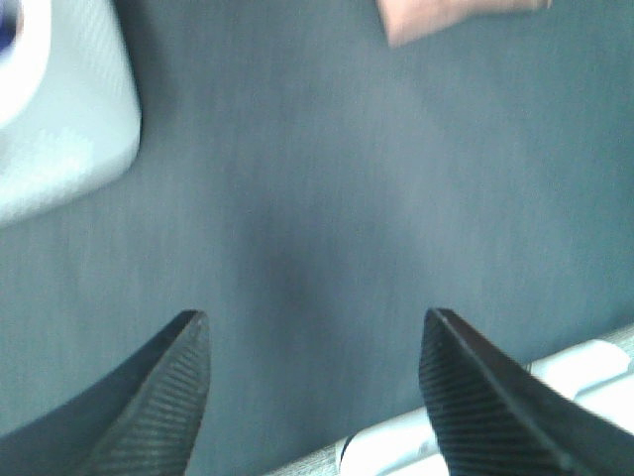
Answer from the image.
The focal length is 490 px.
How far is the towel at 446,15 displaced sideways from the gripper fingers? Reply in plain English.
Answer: Best guess: 4.9 inches to the right.
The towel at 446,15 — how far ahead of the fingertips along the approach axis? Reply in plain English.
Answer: 14.8 inches or so.
